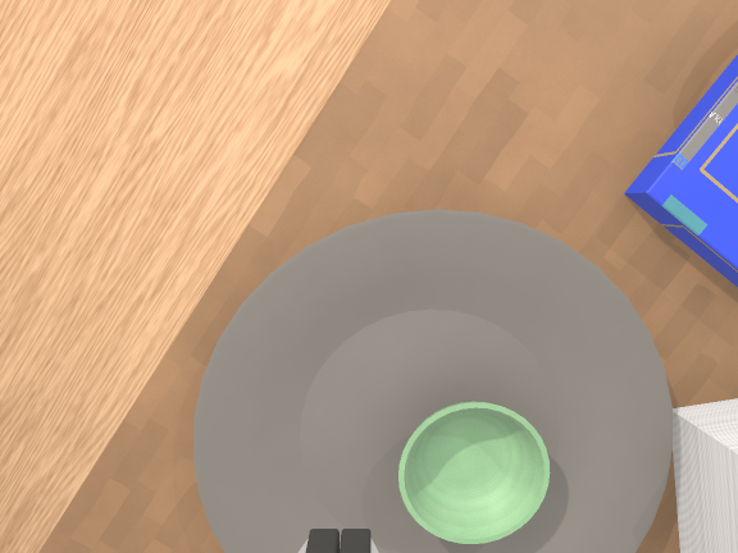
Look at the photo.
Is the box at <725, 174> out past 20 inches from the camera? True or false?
False.

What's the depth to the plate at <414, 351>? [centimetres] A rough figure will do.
28 centimetres.

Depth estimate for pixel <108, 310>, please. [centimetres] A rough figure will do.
92 centimetres.

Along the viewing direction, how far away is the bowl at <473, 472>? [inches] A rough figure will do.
11 inches.

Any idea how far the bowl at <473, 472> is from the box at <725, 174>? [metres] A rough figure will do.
0.20 metres.

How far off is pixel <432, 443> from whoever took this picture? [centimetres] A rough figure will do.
29 centimetres.

